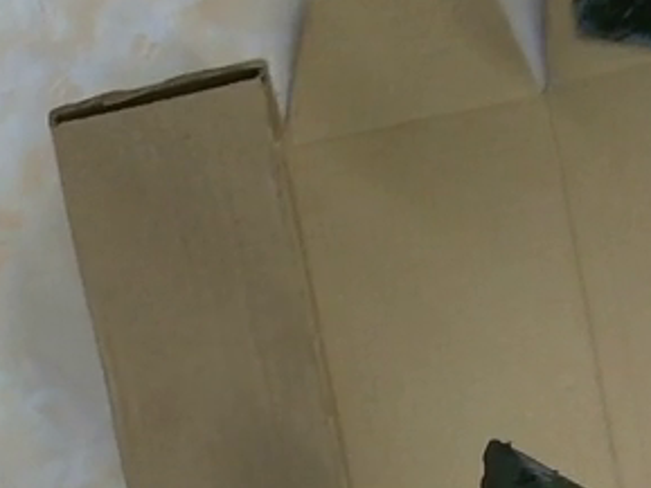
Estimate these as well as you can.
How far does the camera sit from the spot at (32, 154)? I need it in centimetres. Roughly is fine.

The depth is 29 centimetres.

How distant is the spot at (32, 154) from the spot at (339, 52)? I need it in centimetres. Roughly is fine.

Straight line: 11 centimetres.

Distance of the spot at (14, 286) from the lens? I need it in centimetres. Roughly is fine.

It's 28 centimetres away.

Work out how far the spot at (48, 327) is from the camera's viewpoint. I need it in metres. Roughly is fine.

About 0.28 metres from the camera.

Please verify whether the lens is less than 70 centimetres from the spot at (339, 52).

Yes

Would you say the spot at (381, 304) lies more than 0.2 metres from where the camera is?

Yes

